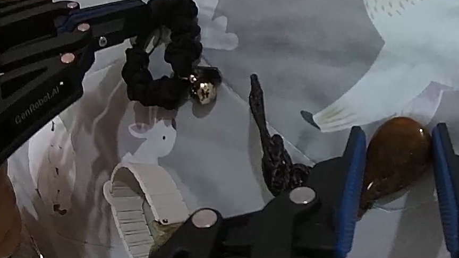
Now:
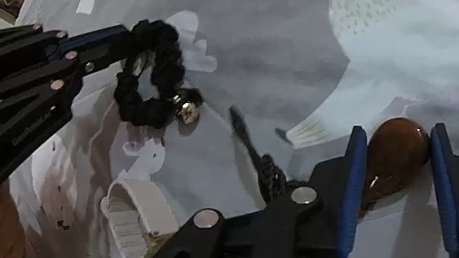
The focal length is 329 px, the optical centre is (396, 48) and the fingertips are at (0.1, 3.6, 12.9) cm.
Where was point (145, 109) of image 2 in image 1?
[157, 87]
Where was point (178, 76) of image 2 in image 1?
[195, 54]
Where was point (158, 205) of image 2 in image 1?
[167, 191]
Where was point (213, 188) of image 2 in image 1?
[227, 173]
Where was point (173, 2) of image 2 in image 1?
out of view
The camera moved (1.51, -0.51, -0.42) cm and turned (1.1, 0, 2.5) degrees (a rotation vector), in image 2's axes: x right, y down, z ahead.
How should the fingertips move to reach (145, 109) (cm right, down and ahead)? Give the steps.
In image 1: (157, 87)
Lens distortion: too large to triangulate
Depth ≈ 14.0 cm
Right of the camera ≈ -13.9 cm
Down from the camera ≈ 3.4 cm
From the fingertips = (right, down, depth) - fingertips = (-13.9, 3.4, 14.0) - (0.1, 3.6, 12.9) = (-14.0, -0.2, 1.1) cm
Is that point where the fingertips would close? no
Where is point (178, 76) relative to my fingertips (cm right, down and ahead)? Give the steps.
In image 1: (195, 54)
Lens distortion: too large to triangulate
Depth ≈ 14.6 cm
Right of the camera ≈ -11.5 cm
Down from the camera ≈ 1.5 cm
From the fingertips = (right, down, depth) - fingertips = (-11.5, 1.5, 14.6) - (0.1, 3.6, 12.9) = (-11.6, -2.1, 1.7) cm
Is that point where the fingertips would close? no
